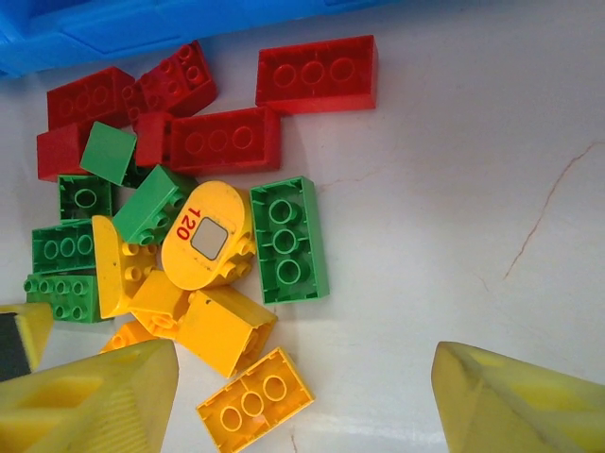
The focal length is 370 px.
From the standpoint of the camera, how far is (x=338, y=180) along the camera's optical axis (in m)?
0.209

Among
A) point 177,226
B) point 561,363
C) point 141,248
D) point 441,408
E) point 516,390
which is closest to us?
point 516,390

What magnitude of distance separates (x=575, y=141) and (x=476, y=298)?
8.6 centimetres

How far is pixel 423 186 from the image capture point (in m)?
0.193

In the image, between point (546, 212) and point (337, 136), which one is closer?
point (546, 212)

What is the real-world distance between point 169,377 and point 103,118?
0.217m

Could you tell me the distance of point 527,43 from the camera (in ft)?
0.591

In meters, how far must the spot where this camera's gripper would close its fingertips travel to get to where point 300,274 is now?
0.096

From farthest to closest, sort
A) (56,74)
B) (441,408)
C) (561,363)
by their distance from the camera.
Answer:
(56,74) > (561,363) > (441,408)

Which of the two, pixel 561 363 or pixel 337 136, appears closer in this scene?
pixel 561 363

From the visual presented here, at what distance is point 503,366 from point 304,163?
160mm

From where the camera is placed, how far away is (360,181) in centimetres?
20.4

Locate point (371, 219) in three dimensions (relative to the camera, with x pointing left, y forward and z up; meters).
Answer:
(-0.038, 0.201, 0.004)

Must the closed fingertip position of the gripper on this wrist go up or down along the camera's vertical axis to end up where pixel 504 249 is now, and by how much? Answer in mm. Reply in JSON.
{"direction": "up", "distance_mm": 22}

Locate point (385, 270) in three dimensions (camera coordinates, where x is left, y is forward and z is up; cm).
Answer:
(-4.5, 19.6, -2.3)

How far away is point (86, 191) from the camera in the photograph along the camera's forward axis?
248 mm

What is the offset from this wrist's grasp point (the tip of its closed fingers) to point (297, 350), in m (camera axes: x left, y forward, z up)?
(0.003, 0.117, -0.037)

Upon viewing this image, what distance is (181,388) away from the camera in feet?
0.771

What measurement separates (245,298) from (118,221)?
3.50 inches

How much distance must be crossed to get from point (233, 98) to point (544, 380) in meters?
0.219

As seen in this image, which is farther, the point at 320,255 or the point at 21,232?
the point at 21,232

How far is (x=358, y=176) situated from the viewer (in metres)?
0.205

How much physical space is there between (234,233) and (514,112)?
0.151 metres

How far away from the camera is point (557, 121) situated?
173 mm

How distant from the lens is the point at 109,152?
8.98 inches

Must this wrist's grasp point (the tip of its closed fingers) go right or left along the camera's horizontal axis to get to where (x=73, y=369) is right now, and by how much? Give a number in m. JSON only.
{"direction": "left", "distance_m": 0.047}

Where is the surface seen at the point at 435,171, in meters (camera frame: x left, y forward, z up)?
(-0.069, 0.191, 0.029)
